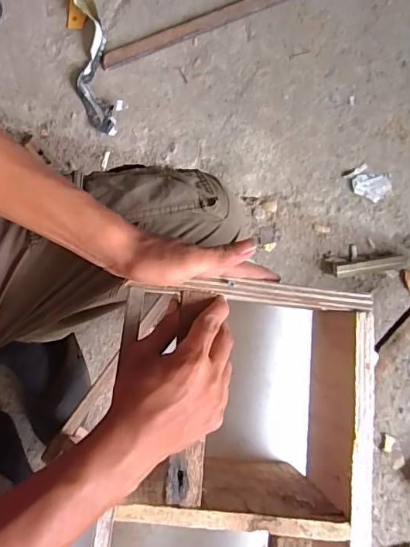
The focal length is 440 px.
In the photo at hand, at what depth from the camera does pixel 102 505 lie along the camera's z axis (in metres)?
0.341

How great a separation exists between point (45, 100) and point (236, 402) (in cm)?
63.6

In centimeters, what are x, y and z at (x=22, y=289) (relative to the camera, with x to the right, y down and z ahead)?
(-20.8, 1.5, 48.2)

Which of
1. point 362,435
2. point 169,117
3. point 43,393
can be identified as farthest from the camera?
point 169,117

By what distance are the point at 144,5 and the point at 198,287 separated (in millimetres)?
682

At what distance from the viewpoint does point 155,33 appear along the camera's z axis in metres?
0.806

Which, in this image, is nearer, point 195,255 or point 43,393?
point 195,255

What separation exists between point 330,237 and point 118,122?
0.454 meters

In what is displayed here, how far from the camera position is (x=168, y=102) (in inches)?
31.77

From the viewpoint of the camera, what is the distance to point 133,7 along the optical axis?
805mm

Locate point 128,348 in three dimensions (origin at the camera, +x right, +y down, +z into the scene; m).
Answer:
(-0.068, 0.061, 0.388)

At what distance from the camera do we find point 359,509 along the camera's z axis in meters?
0.422

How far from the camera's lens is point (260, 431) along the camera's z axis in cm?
55.2

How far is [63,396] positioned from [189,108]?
56.1 centimetres

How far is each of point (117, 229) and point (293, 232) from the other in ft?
1.793

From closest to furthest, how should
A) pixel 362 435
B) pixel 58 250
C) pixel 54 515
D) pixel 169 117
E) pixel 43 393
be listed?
pixel 54 515 → pixel 362 435 → pixel 58 250 → pixel 43 393 → pixel 169 117

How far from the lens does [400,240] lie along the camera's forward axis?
2.821 ft

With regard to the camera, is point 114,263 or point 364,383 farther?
point 364,383

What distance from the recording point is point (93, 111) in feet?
2.573

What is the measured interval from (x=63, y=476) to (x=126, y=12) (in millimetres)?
810

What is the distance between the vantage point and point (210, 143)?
0.808m

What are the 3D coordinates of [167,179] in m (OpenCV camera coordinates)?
(-0.046, -0.113, 0.500)

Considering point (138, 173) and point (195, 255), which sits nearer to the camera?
point (195, 255)
